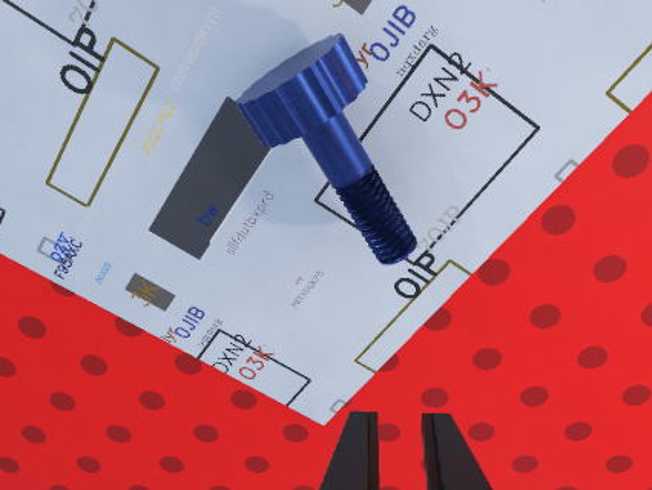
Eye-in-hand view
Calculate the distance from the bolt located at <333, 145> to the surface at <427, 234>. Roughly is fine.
8 cm
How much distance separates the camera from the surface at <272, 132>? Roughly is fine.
23 cm
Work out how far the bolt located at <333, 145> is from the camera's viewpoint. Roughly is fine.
24 cm
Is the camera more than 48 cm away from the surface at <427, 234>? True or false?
false
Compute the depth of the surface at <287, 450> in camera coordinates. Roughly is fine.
38 cm
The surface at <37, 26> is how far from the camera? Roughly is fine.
26 cm
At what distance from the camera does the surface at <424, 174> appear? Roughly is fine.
28 cm
